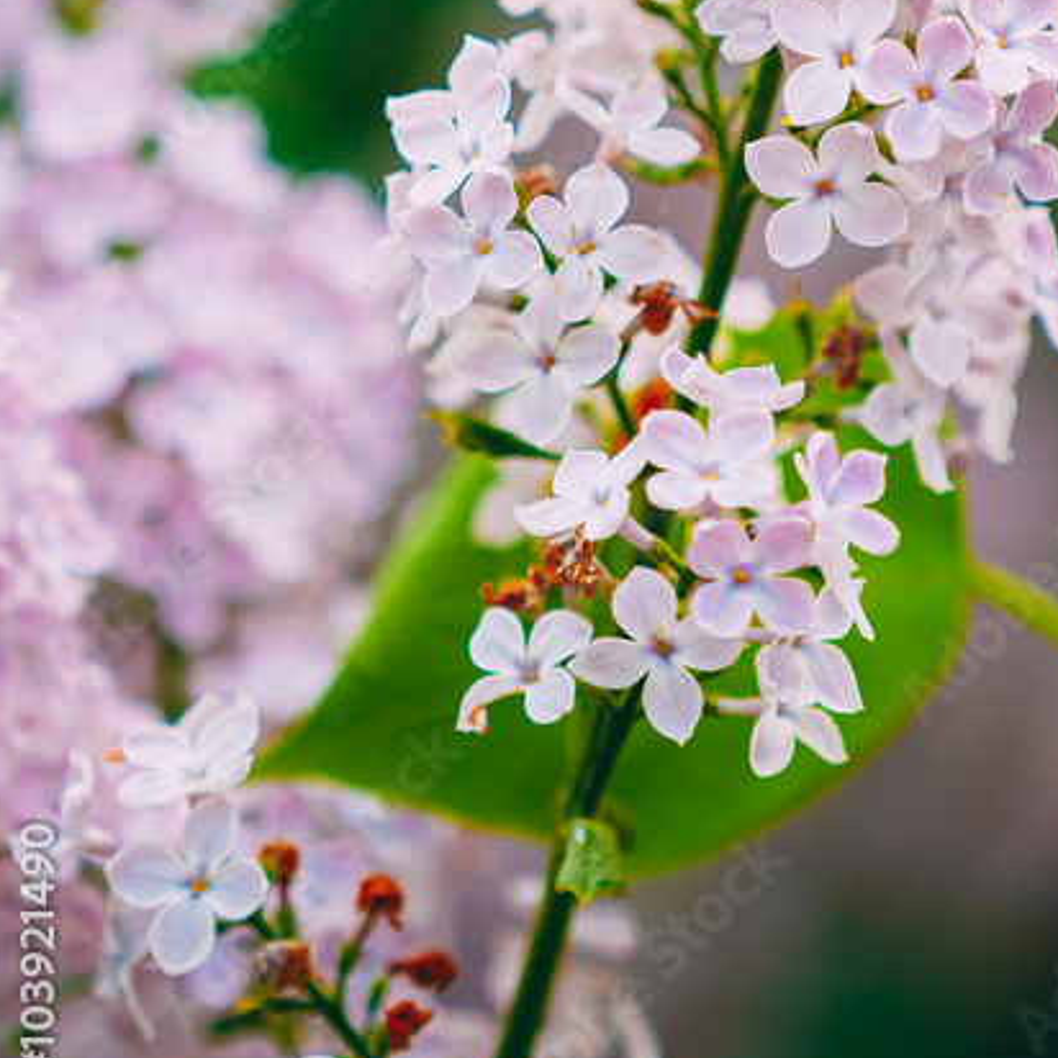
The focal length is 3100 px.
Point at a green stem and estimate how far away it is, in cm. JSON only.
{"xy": [630, 707], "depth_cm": 33.1}
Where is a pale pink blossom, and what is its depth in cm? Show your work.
Position in the image: (656, 653)
Edges: (622, 581), (694, 730)
Size in pixels = √((694 - 622)² + (730 - 581)²) = 165 px
True size ≈ 1.7 cm
Distance from the camera = focal length × true size / size in pixels = 3100 × 1.7 / 165 = 31.9 cm
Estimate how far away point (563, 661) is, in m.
0.322
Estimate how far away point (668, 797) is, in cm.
37.4
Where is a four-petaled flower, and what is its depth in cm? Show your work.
Position in the image: (191, 887)
Edges: (152, 956), (232, 805)
Size in pixels = √((232 - 152)² + (956 - 805)²) = 171 px
True size ≈ 1.9 cm
Distance from the camera = focal length × true size / size in pixels = 3100 × 1.9 / 171 = 34.4 cm
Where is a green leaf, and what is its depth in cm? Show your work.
Position in the image: (653, 774)
Edges: (263, 758), (951, 666)
Size in pixels = √((951 - 263)² + (758 - 666)²) = 694 px
True size ≈ 8.4 cm
Distance from the camera = focal length × true size / size in pixels = 3100 × 8.4 / 694 = 37.5 cm
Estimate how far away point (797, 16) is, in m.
0.325
